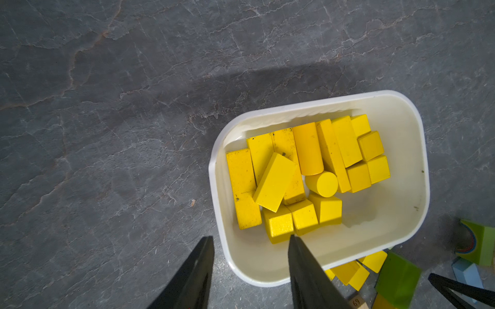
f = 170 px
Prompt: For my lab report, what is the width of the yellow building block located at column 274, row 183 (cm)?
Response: 3.2 centimeters.

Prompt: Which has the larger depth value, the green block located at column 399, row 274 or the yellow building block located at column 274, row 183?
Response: The green block.

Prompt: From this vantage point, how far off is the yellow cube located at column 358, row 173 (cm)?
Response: 22.0 centimeters.

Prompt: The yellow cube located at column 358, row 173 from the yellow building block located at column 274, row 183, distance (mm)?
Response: 112 millimeters.

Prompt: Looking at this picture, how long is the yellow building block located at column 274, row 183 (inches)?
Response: 2.4 inches.

